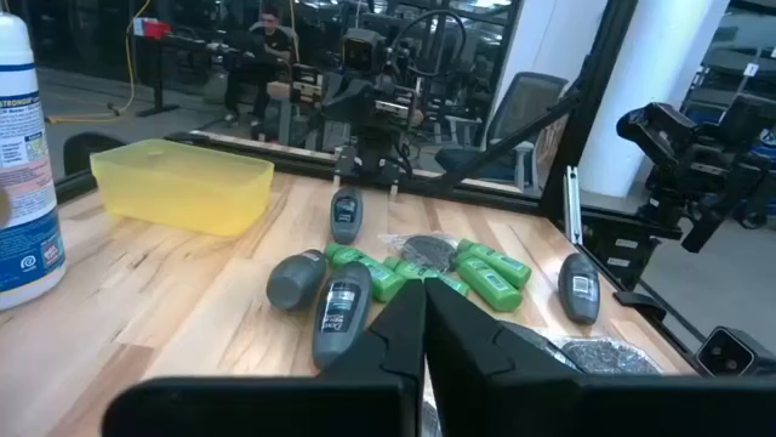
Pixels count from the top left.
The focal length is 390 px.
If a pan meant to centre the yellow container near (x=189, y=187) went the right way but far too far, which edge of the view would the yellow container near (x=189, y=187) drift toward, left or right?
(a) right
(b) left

a

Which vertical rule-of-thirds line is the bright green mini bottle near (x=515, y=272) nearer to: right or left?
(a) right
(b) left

a

